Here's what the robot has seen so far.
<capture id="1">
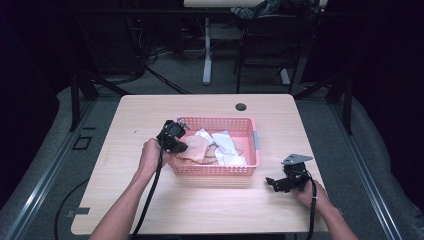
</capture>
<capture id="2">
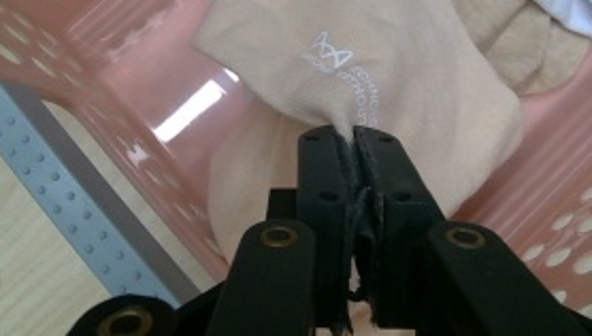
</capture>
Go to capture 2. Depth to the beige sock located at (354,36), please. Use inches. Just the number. 4.9
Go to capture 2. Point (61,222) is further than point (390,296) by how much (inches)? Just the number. 1.0
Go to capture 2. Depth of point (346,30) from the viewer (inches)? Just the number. 4.9
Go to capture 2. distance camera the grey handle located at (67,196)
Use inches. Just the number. 4.2
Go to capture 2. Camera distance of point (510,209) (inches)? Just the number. 7.0
